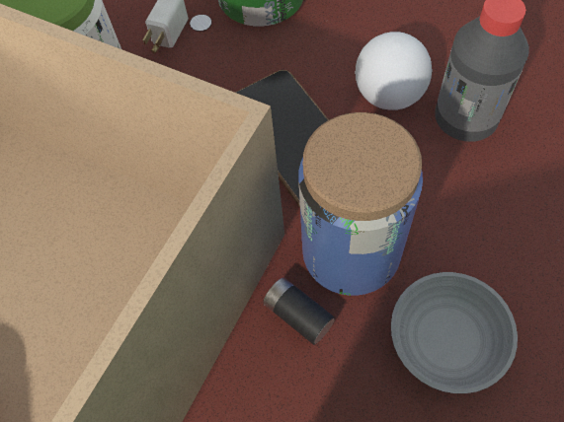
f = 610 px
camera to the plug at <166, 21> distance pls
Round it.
around 0.58 metres

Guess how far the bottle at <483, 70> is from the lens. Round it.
around 0.46 metres

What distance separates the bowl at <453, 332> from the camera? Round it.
around 0.46 metres

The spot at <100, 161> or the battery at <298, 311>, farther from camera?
the spot at <100, 161>

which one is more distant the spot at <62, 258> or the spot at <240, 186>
the spot at <62, 258>

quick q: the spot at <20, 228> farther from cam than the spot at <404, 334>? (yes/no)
yes

